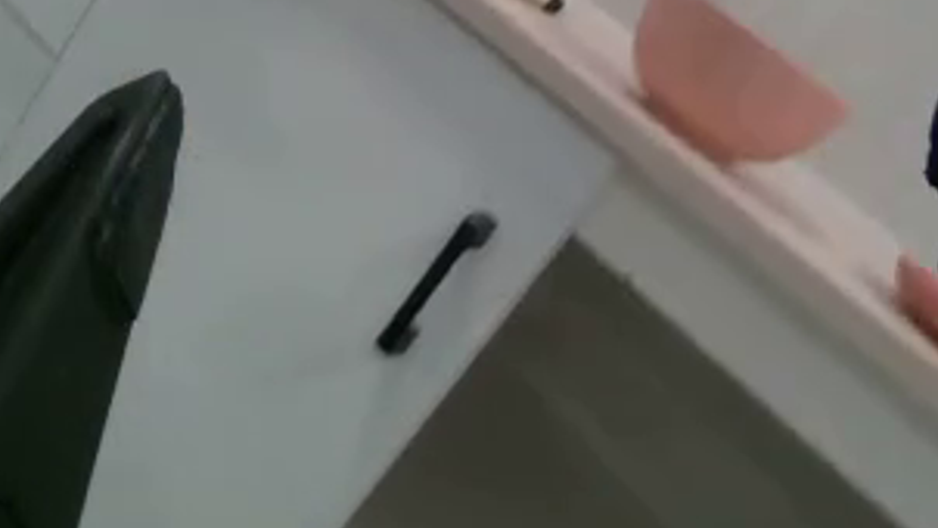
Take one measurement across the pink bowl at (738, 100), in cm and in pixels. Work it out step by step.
Actual size ≈ 12.0 cm
Edge pixels: (638, 26), (803, 148)
Apparent size = √((803 − 638)² + (148 − 26)²) = 205 px
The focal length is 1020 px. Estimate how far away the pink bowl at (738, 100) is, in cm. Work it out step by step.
Distance from the camera = focal length × actual size / apparent size = 1020 × 12.0 / 205 = 59.7 cm
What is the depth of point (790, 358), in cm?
49.1
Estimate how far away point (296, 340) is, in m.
0.627
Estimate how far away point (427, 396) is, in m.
0.583
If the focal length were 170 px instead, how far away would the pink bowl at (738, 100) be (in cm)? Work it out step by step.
Distance from the camera = focal length × actual size / apparent size = 170 × 12.0 / 205 = 10.0 cm
